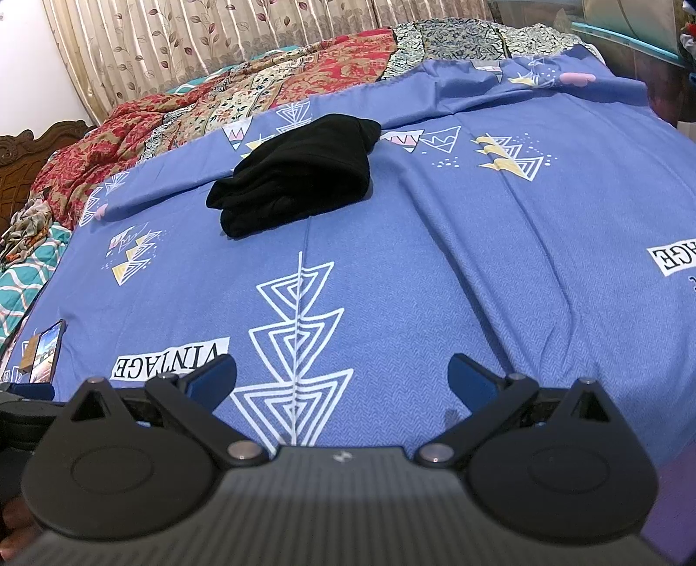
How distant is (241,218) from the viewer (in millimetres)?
389

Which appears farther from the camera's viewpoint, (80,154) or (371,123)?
(80,154)

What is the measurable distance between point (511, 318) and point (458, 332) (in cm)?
3.9

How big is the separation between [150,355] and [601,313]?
16.00 inches

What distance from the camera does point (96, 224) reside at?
687mm

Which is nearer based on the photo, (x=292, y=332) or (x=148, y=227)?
(x=292, y=332)

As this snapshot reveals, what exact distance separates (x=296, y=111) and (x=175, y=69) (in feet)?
3.295

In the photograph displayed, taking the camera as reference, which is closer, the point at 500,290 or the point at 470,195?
the point at 500,290

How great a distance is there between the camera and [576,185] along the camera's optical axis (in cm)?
26.9

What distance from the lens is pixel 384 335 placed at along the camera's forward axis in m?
0.228

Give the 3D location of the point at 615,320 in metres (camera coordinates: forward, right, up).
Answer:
(0.168, 0.198, -0.028)

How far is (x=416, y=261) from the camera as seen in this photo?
0.268 m

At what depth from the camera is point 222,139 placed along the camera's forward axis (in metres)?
0.620

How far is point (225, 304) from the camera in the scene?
31.1cm

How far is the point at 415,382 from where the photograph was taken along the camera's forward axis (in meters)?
0.196

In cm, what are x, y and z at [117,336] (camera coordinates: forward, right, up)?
(33.0, -27.2, -6.9)

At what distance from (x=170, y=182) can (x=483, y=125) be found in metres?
0.619

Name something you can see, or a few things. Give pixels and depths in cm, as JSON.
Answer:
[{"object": "bedsheet", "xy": [435, 261], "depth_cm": 26.0}]
